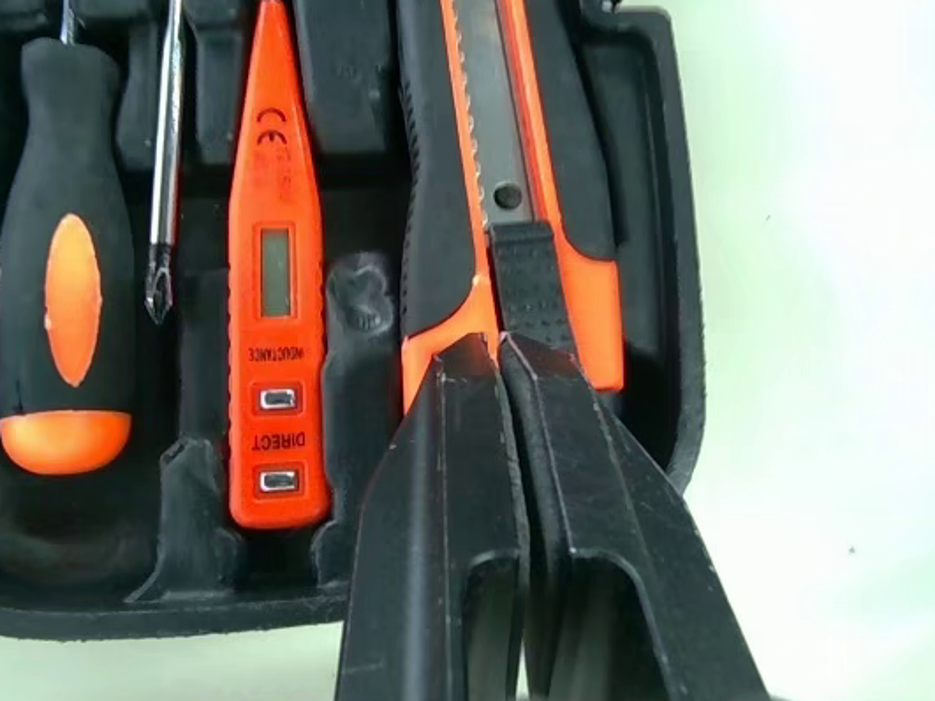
the slim tester pen - width (mm):
17
the black-and-orange screwdriver → the slim tester pen length (mm):
36
